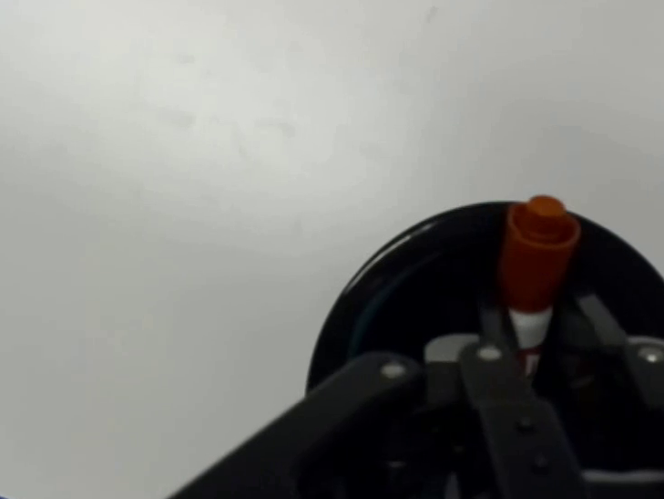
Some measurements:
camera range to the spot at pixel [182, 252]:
260 millimetres
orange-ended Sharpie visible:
yes
